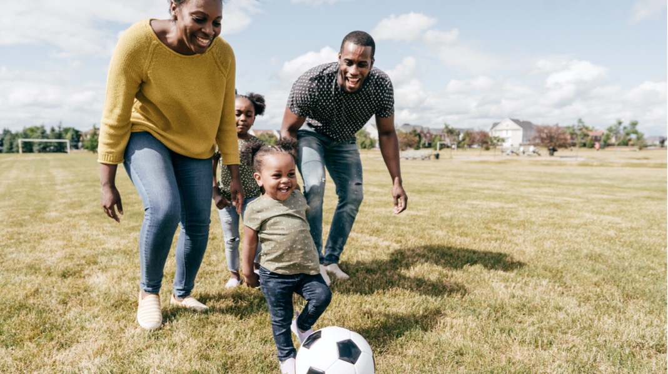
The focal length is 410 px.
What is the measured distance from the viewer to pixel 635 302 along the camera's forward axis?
3779mm

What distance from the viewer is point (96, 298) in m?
3.64

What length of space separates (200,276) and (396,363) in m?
2.53

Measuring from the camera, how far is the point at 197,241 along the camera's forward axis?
3.33 meters

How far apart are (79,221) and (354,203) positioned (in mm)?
6186

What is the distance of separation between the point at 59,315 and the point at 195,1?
8.77 ft

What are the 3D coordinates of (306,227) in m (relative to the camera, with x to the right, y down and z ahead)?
(-0.19, 0.28, 2.79)

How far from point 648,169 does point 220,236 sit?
3577 centimetres

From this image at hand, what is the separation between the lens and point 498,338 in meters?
2.97

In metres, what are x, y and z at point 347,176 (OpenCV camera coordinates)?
(0.14, -0.11, 4.32)

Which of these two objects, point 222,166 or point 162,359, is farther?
point 222,166

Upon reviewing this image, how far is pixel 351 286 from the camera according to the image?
397cm

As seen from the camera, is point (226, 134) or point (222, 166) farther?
point (222, 166)

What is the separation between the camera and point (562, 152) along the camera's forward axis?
73.4 m

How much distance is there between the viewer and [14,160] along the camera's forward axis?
43312 millimetres

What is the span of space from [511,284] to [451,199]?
788cm

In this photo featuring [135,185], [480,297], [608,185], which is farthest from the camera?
[608,185]

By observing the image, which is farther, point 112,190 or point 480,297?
point 480,297

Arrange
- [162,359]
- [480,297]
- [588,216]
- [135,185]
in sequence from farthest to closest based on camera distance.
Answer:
1. [588,216]
2. [480,297]
3. [135,185]
4. [162,359]

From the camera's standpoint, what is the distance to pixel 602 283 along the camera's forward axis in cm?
432

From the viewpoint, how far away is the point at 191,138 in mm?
3092

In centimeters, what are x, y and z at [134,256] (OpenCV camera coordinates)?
(-252, 88, 516)

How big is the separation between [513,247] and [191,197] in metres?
4.63
